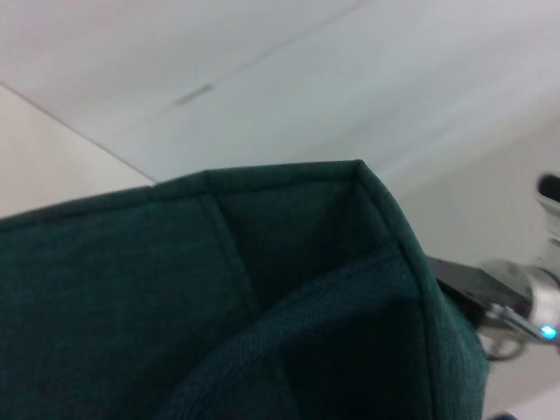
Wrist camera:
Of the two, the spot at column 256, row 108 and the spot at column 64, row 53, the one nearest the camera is the spot at column 64, row 53.
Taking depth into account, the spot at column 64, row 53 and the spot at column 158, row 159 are 0.26 m apart.
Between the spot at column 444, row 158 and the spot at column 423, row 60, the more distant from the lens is the spot at column 444, row 158.
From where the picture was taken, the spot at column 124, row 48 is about 0.47 m away.
